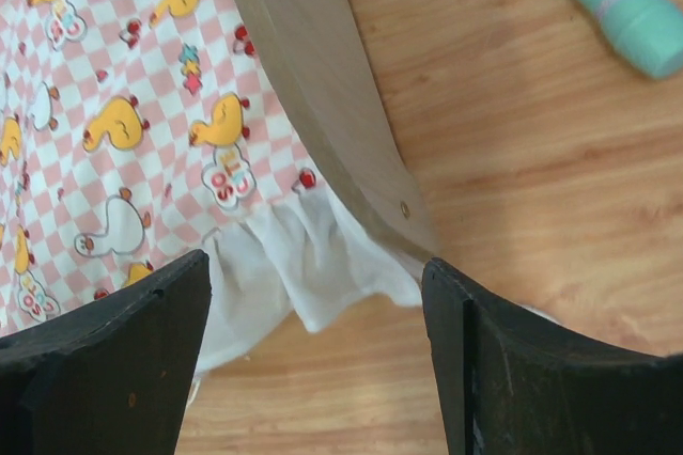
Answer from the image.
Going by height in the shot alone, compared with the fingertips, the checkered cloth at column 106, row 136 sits higher.
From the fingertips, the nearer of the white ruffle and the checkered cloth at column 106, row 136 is the white ruffle.
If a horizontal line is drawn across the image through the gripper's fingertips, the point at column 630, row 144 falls above it.
